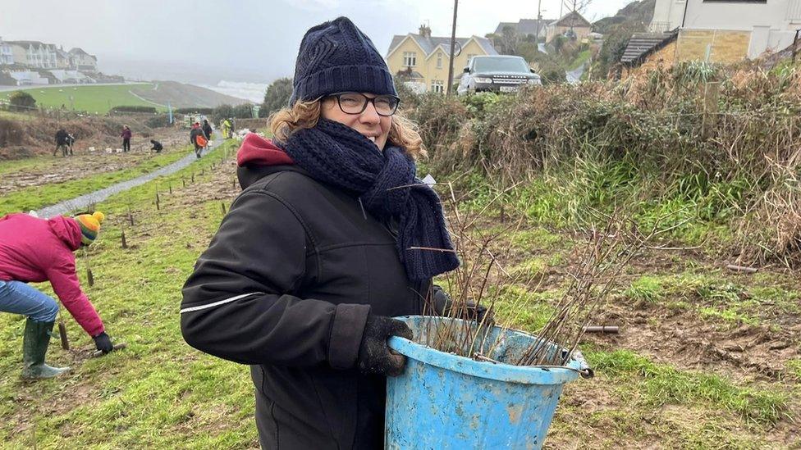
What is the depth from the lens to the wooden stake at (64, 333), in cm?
487.5
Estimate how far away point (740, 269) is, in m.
5.105
